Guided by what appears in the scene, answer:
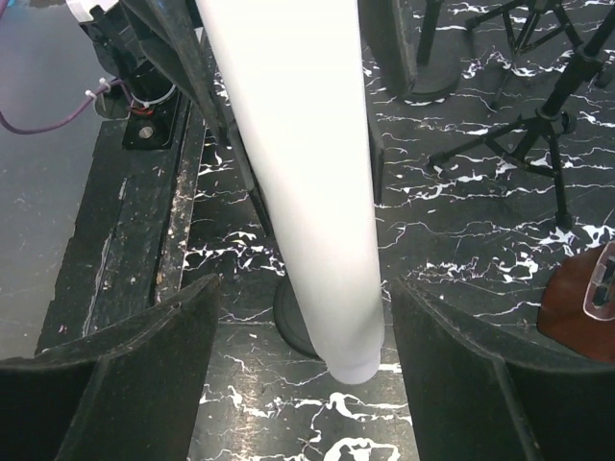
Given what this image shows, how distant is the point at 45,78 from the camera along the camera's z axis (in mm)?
605

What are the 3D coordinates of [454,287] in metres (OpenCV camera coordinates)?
(0.155, 0.056, 0.398)

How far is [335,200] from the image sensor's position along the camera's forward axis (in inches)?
4.43

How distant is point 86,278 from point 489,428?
478mm

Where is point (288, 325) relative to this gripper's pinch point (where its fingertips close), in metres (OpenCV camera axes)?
(-0.019, 0.076, 0.247)

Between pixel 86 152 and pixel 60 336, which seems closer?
pixel 60 336

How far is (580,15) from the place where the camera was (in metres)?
0.55

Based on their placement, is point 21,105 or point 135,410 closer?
point 135,410

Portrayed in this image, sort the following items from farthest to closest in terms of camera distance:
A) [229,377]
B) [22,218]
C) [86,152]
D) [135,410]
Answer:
[86,152] > [22,218] > [229,377] > [135,410]

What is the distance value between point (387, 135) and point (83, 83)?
48.4cm

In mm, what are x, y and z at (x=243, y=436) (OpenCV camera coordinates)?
(-61, 193, 357)

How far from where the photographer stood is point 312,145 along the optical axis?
0.331ft

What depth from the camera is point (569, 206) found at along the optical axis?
424 mm

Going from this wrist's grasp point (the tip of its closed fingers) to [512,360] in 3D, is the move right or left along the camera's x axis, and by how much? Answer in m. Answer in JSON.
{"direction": "right", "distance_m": 0.038}

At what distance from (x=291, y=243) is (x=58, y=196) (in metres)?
0.50

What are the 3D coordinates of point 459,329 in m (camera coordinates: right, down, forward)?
(0.036, 0.023, 0.089)

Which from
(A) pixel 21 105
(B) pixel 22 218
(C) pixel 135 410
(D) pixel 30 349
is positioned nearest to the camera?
(C) pixel 135 410

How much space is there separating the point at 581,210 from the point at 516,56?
0.23 m

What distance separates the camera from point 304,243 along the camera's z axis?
12.2 cm

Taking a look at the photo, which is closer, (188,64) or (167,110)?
(188,64)

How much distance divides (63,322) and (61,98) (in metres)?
0.36

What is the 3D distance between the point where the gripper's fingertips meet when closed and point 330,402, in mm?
258

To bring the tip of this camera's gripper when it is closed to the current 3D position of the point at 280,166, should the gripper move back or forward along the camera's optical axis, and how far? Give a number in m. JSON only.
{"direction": "back", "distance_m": 0.043}

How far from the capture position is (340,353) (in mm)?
154

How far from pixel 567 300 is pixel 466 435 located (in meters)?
0.34

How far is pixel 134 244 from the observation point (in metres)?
0.46

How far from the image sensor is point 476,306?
1.272ft
